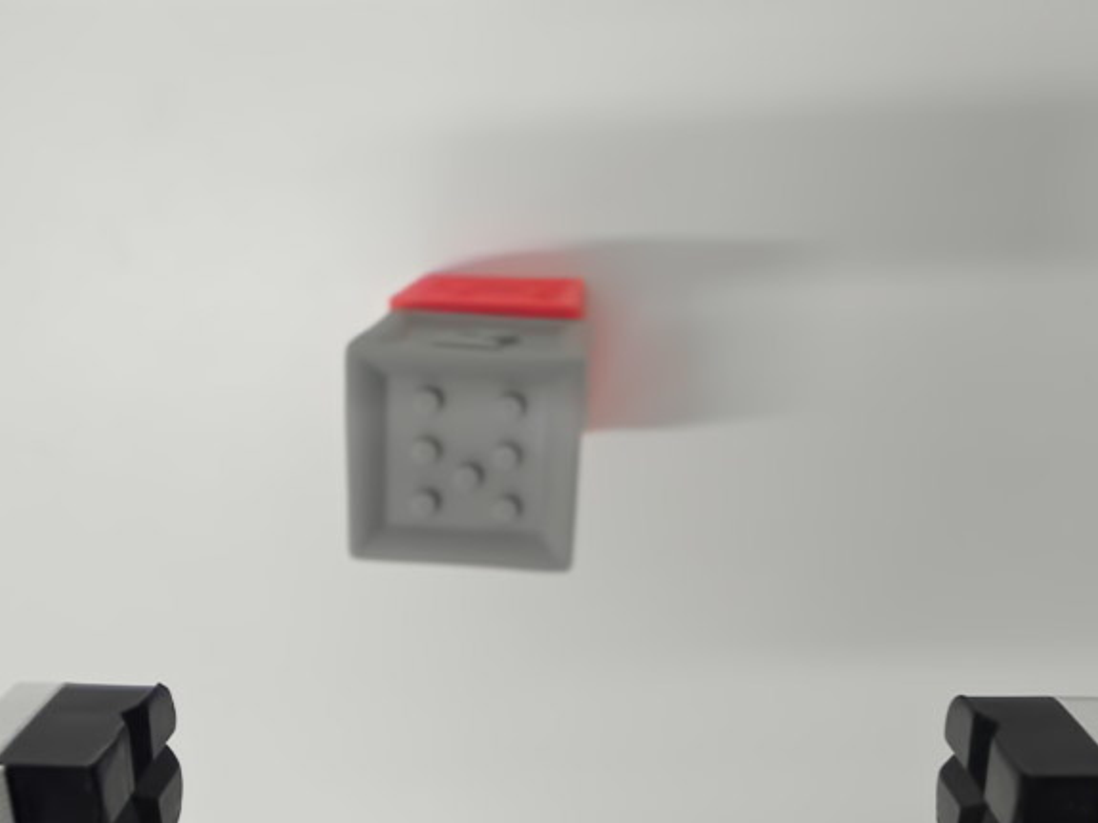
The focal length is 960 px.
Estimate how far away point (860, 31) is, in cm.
30.0
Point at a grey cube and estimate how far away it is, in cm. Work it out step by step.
Location: (464, 401)
Edges: (349, 431), (580, 446)
Apparent size = √((580 - 349)² + (446 - 431)²) = 231 px
Real size ≈ 5.5 cm
Depth = focal length × real size / apparent size = 960 × 5.5 / 231 = 22.9 cm
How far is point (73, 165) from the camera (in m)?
0.317
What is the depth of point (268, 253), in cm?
32.3
